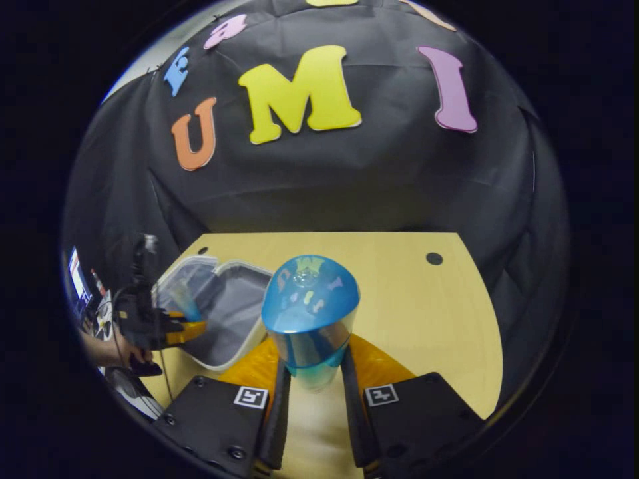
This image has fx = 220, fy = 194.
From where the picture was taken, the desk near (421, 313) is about 375 mm away.
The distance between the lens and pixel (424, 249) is 553 mm.
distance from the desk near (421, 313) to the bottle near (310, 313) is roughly 397 mm
